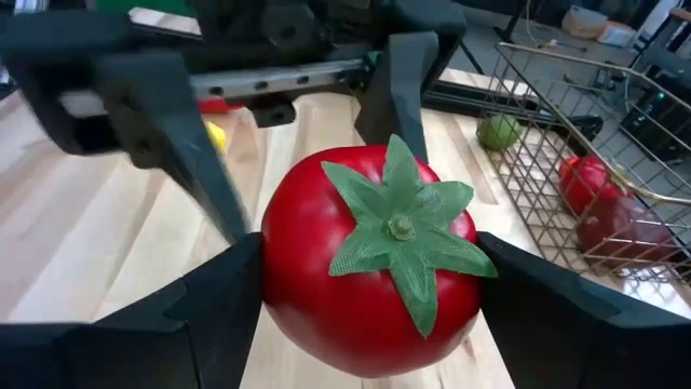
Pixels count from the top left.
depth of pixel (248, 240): 9.9 cm
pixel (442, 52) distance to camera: 17.9 cm
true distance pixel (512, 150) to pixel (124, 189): 47.4 cm
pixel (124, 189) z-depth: 30.4 cm
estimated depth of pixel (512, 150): 49.7 cm
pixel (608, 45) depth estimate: 438.9 cm
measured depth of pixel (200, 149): 12.0 cm
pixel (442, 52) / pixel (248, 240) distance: 14.0 cm
